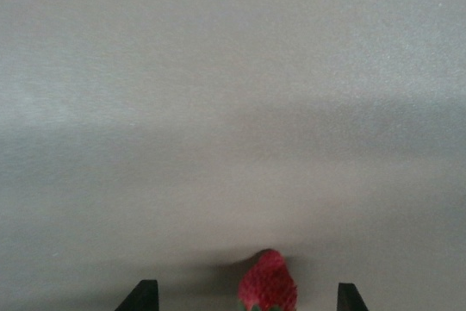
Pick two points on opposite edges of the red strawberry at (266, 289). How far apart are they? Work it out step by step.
Real size ≈ 2.9 cm
Endpoints: (239, 302), (292, 278)
Size in the image = √((292 - 239)² + (302 - 278)²) = 58 px
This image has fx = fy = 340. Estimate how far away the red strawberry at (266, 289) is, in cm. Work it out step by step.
Depth = focal length · real size / size in the image = 340 · 2.9 / 58 = 17.0 cm
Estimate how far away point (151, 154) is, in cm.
16.7
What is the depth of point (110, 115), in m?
0.16
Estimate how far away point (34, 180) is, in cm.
16.5
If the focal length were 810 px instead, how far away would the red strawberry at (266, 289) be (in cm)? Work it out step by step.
Depth = focal length · real size / size in the image = 810 · 2.9 / 58 = 40.5 cm
